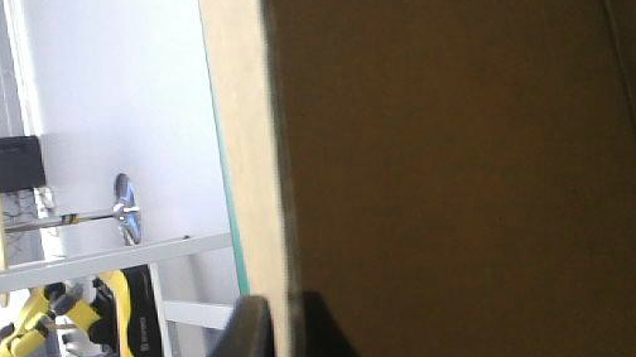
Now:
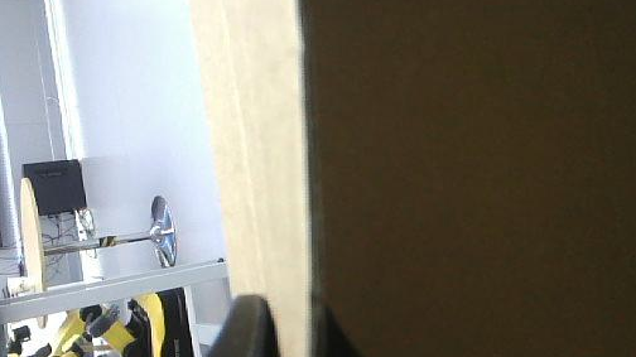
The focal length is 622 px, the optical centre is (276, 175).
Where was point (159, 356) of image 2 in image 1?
[125, 334]
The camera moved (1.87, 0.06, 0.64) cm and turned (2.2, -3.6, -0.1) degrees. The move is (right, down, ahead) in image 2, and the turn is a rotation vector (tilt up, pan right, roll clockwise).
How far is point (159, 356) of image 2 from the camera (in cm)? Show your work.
In image 1: (125, 334)
Lens distortion: small
Corrected for the turn = (125, 334) rotated by (-2.2, 3.6, 0.1) degrees = (164, 357)
Parallax in x = 164 - 159 = 5 px, too small to triangulate
Depth by eye ~ 270.2 cm
